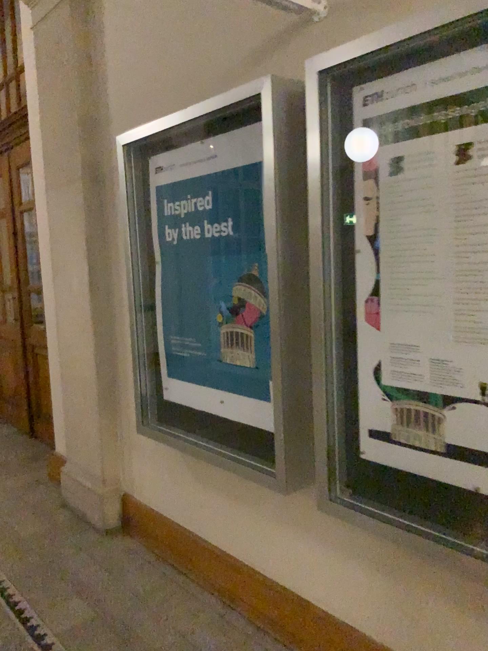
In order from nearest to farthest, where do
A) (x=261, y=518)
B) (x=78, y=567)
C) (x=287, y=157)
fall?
1. (x=287, y=157)
2. (x=261, y=518)
3. (x=78, y=567)

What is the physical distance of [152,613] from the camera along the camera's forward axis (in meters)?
2.46

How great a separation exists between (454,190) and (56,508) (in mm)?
3153

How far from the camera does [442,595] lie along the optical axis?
1709mm

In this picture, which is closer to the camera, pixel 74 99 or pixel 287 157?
pixel 287 157

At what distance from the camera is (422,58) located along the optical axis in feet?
4.93

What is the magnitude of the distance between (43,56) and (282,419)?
269 centimetres

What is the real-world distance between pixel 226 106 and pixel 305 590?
75.1 inches

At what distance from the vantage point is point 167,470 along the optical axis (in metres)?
2.93

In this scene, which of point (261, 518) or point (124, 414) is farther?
point (124, 414)

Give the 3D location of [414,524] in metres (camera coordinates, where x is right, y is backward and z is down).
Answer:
(0.50, -1.59, 0.60)

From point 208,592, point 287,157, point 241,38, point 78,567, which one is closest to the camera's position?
point 287,157

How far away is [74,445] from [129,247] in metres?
1.57

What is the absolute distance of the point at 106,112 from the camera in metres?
3.02

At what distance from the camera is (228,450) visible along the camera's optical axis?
90.4 inches

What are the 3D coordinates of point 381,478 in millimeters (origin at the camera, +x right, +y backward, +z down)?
(448, -1757, 517)

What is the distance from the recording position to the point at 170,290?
2574 millimetres

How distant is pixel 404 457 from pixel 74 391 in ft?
7.92

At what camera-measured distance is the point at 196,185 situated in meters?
2.36

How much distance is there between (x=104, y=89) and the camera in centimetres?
302

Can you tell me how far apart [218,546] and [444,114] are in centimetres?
211

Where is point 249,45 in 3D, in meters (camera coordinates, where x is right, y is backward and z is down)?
(0.02, -2.12, -1.06)
